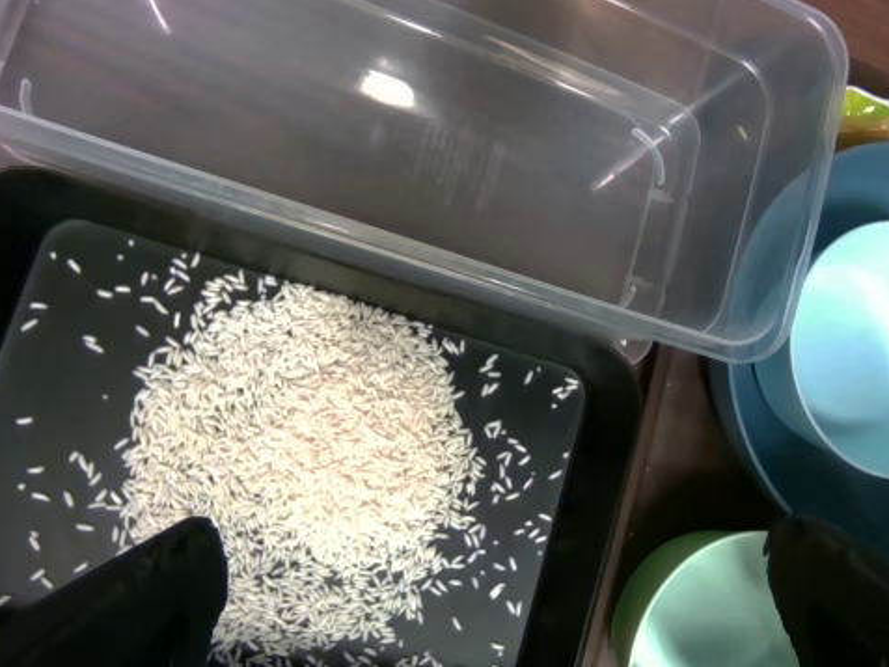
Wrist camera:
Q: In which lateral direction, left or right, does the black tray @ <13, 207> sit relative to the gripper?
A: left
Q: how far till the fingertips are even with the black tray @ <13, 207>
[centimetres] Digits only.
A: 16.1
Q: in gripper frame, up/down to the black tray @ <13, 207>? [centimetres] Digits only. Use signs: + is up.
A: 1.3
